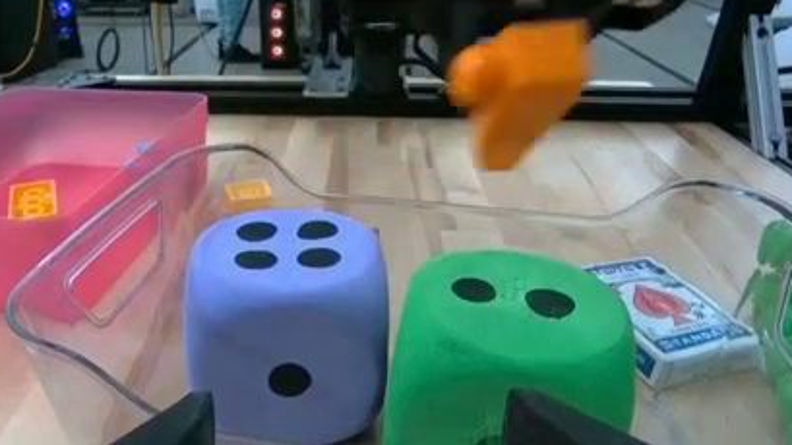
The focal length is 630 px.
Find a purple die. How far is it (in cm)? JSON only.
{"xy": [287, 277], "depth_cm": 23.7}
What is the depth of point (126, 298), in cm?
37.6
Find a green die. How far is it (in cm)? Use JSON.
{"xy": [516, 322], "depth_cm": 21.2}
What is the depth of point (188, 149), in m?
0.493
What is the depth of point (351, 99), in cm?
70.5
